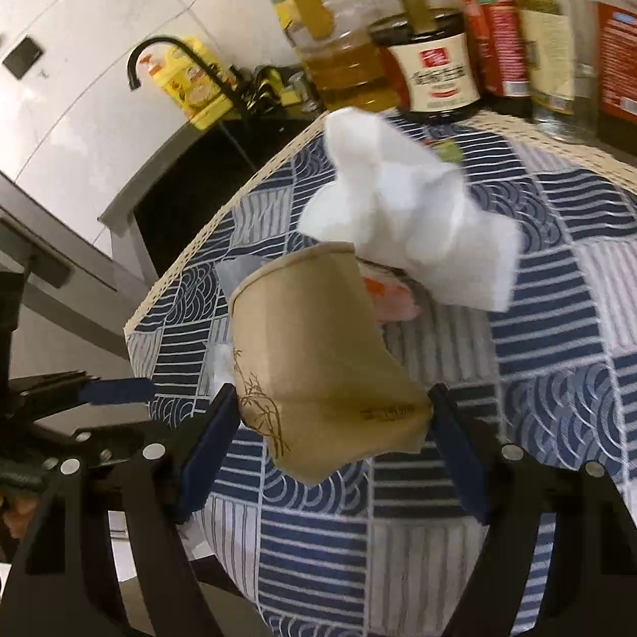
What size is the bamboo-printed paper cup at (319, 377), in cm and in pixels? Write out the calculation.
Physical span ≈ 6.9 cm
Edges: (263, 266), (362, 460)
Span in pixels = √((362 - 263)² + (460 - 266)²) = 218 px
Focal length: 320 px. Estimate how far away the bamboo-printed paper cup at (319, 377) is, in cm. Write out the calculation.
Depth = focal length · physical span / span in pixels = 320 · 6.9 / 218 = 10.1 cm
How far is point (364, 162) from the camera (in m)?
0.130
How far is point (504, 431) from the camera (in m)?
0.136
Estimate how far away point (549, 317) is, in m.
0.150
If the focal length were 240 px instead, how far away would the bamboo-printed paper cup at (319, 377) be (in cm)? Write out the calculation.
Depth = focal length · physical span / span in pixels = 240 · 6.9 / 218 = 7.6 cm
